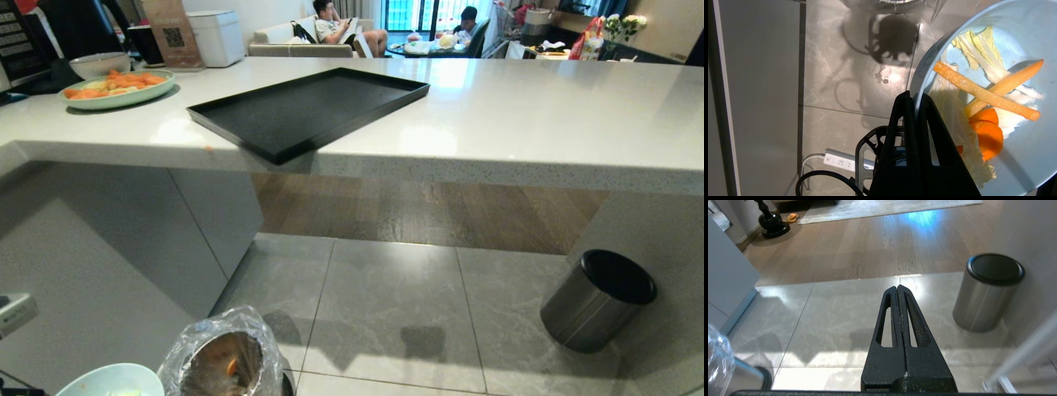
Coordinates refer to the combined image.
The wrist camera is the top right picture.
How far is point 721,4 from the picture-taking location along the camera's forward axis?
34.1 centimetres

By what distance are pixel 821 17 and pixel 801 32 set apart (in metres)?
0.085

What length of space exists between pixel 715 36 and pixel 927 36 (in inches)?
22.58

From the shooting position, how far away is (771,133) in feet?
1.856

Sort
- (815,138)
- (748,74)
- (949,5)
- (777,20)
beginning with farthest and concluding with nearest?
1. (815,138)
2. (949,5)
3. (777,20)
4. (748,74)

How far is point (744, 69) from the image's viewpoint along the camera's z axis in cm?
41.7

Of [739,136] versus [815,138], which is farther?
[815,138]

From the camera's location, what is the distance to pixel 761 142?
20.50 inches

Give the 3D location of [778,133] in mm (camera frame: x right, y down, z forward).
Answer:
(-284, 97, 613)

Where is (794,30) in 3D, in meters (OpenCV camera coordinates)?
(-0.236, -0.183, 0.614)

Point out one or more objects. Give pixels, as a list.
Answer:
- pale blue dish (1049, 53)

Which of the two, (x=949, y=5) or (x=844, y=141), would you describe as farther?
(x=844, y=141)

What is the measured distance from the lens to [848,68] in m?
0.784

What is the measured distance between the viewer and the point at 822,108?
2.767ft

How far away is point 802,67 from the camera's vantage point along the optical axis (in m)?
0.788

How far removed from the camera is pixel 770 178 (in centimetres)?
60.0

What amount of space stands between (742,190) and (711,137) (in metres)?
0.174

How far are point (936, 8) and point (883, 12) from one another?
120 mm
